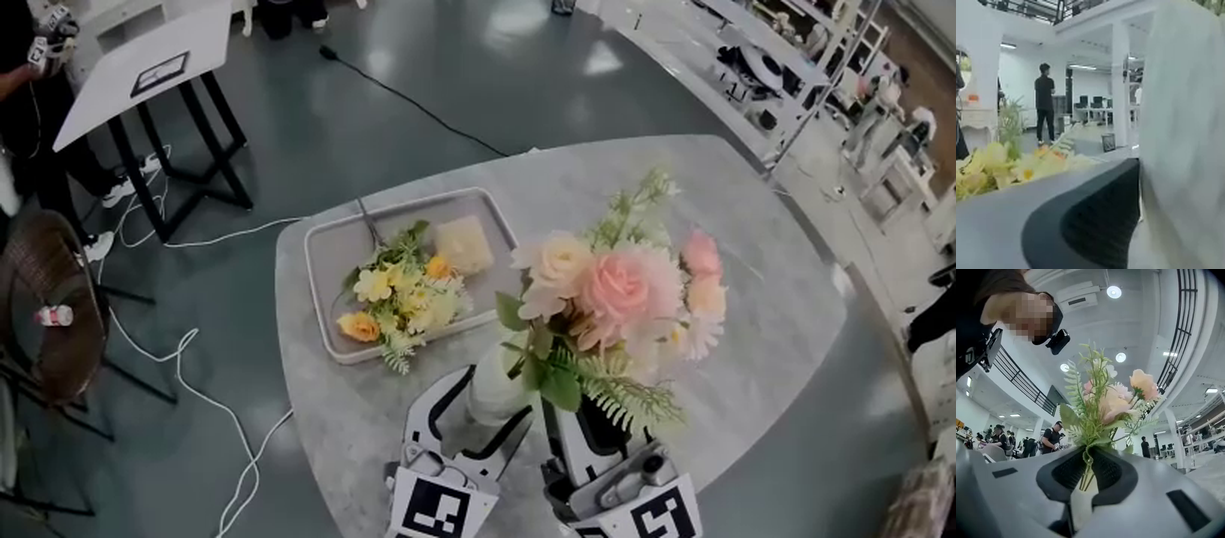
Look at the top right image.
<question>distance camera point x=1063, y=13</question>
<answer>515.2 cm.</answer>
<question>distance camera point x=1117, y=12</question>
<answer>326.1 cm.</answer>
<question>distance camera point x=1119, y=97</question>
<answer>336.8 cm.</answer>
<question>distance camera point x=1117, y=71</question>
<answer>334.7 cm.</answer>
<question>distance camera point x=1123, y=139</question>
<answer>342.8 cm.</answer>
